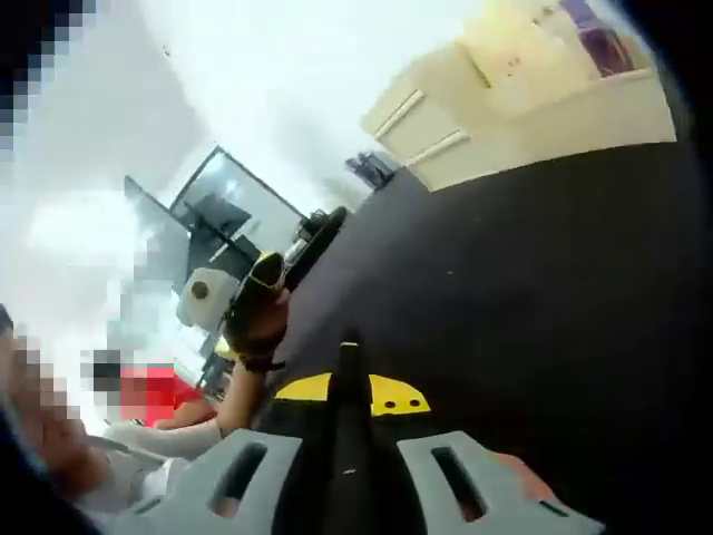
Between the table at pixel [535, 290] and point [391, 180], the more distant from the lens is point [391, 180].
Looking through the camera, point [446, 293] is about 17.0 centimeters away.
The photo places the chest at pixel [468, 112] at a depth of 18.6 centimeters.
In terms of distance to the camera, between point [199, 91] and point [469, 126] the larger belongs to point [199, 91].
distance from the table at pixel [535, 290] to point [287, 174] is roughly 176.1 centimeters
